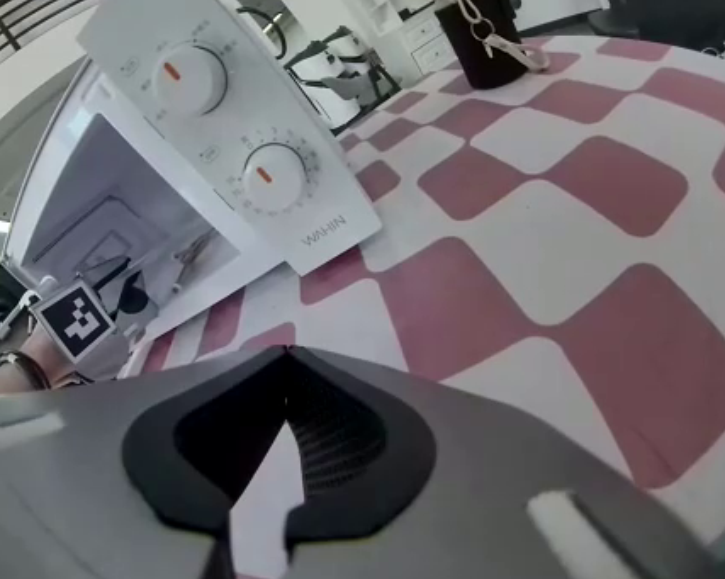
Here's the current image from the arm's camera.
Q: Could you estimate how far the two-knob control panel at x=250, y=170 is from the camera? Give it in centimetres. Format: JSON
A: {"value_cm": 12.0}
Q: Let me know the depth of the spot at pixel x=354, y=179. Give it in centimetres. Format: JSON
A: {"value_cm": 15.6}
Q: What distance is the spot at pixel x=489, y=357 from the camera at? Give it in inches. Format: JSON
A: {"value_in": 4.7}
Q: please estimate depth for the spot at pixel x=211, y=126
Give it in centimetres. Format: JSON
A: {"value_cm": 10.6}
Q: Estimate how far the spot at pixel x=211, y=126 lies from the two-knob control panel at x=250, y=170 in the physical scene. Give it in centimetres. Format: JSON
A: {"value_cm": 3.6}
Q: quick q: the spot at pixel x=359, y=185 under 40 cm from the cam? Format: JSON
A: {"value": true}
